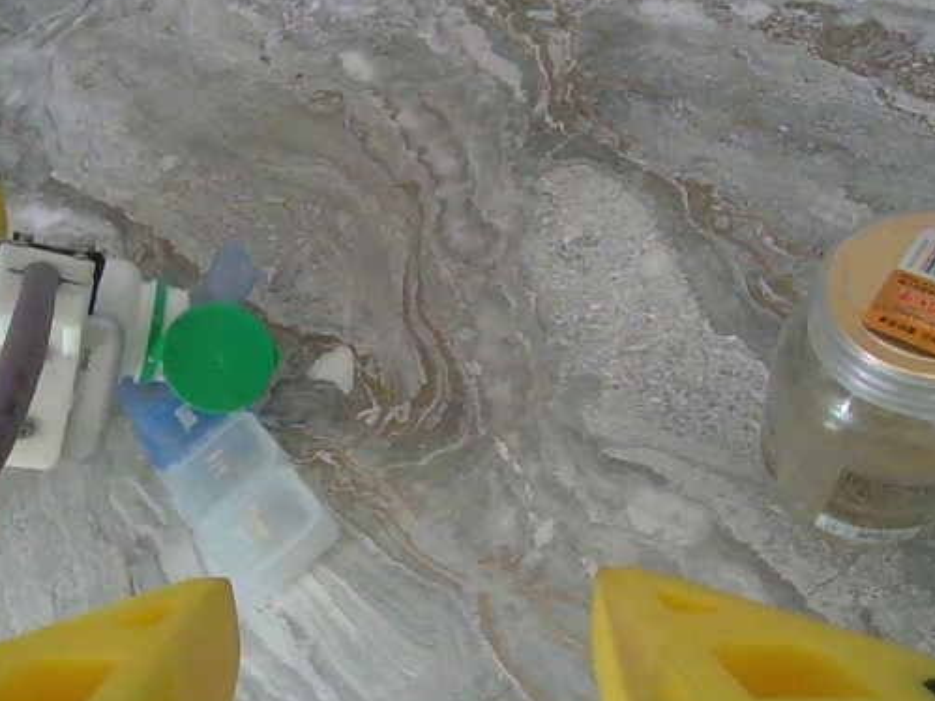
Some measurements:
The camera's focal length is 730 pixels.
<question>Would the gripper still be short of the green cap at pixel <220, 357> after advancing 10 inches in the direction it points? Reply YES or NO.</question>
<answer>NO</answer>
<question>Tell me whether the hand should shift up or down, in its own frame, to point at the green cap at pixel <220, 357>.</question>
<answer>Shift down.</answer>
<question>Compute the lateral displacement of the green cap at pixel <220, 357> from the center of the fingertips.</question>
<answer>It's 2.4 inches to the left.</answer>
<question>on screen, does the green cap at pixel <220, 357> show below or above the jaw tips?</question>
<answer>In the image, the green cap at pixel <220, 357> is above the jaw tips.</answer>
